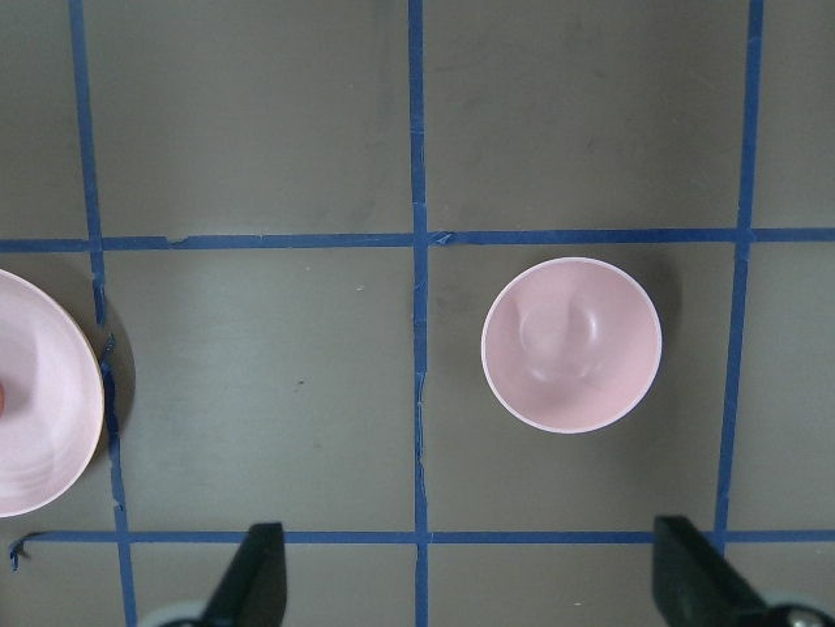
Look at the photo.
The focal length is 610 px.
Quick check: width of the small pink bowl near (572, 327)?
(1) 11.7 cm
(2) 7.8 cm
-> 1
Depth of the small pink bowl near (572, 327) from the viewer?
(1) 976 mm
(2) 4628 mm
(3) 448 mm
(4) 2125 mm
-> 3
